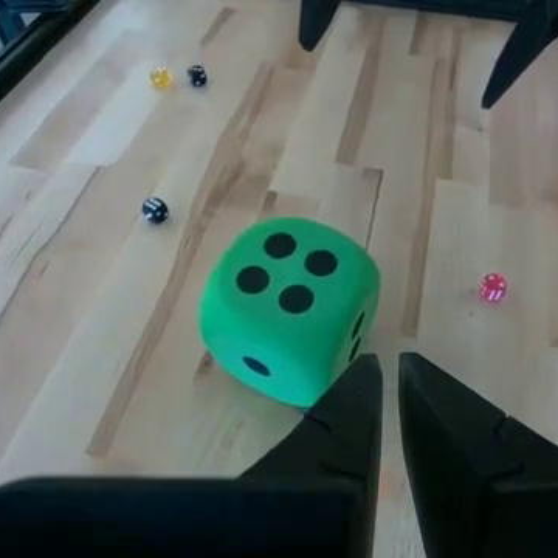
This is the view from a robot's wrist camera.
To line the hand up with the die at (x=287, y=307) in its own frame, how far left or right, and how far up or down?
left 3.9 centimeters, down 4.0 centimeters

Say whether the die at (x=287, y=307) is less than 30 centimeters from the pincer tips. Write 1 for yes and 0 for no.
1

